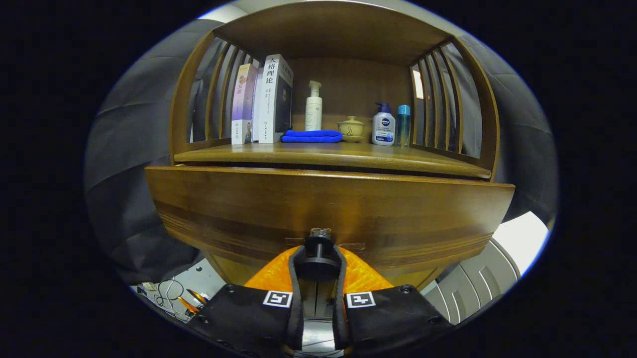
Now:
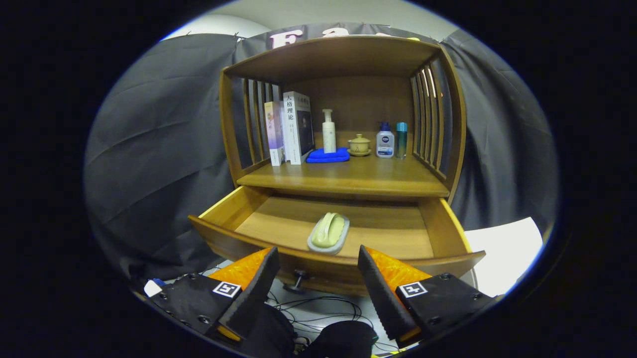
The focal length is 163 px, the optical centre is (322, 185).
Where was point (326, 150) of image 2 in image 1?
[309, 129]
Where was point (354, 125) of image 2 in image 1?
[344, 109]
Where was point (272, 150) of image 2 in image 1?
[236, 122]
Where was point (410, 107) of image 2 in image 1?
[409, 97]
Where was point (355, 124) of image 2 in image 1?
[345, 108]
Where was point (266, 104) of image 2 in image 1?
[242, 67]
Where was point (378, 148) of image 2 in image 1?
[376, 132]
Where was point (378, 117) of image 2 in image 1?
[373, 102]
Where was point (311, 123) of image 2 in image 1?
[291, 101]
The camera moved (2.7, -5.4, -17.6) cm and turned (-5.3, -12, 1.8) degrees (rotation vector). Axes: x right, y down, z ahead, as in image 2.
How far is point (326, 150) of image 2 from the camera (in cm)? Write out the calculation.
Same point in image 1: (309, 129)
Lens distortion: too large to triangulate
Depth by eye ≈ 55.6 cm
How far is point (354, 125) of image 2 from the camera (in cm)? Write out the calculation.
Same point in image 1: (344, 109)
Lens distortion: too large to triangulate
Depth by eye ≈ 58.9 cm
